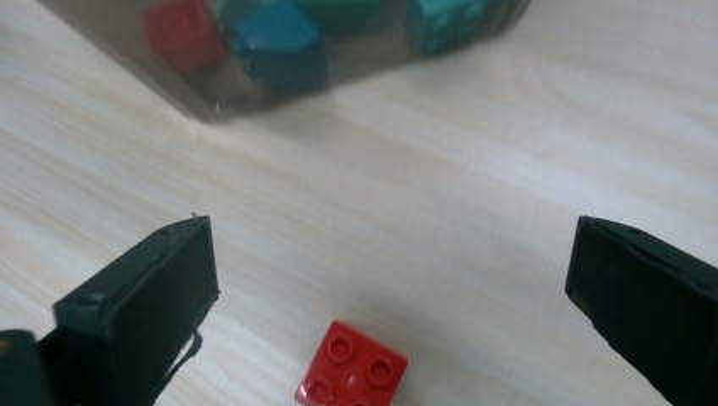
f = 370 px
[INFO] closer to camera (the small red studded brick seen at (353, 364) vs the spot at pixel (447, 36)): the small red studded brick seen at (353, 364)
[INFO] the spot at pixel (530, 286) depth (from camera): 15.6 centimetres
[INFO] the spot at pixel (500, 193) camera distance: 17.0 centimetres
[INFO] lens-to-spot at pixel (456, 58) distance: 19.6 centimetres
[INFO] distance from camera to the spot at pixel (539, 22): 19.8 centimetres
[INFO] the spot at pixel (77, 207) to the small red studded brick seen at (353, 364) dist: 16.2 centimetres
[INFO] the spot at pixel (77, 207) distance from viewpoint: 18.7 centimetres
[INFO] depth reading for the spot at pixel (246, 251): 17.2 centimetres
